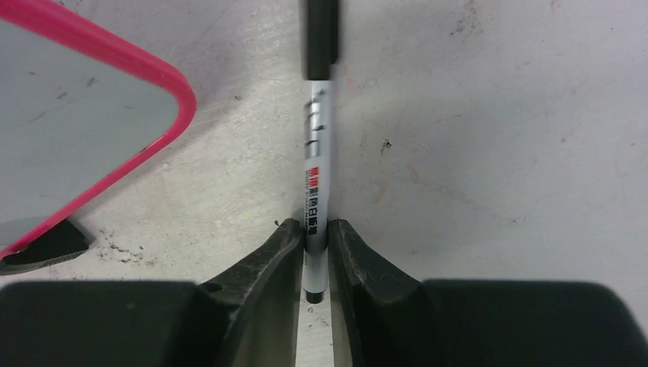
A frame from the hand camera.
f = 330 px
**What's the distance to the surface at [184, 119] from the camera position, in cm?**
Roughly 11.3 cm from the viewpoint.

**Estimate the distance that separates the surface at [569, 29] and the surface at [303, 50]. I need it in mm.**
Just about 101 mm.

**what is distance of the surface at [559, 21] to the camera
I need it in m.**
0.122 m from the camera.

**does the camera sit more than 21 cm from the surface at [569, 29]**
No

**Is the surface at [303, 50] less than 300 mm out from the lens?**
Yes

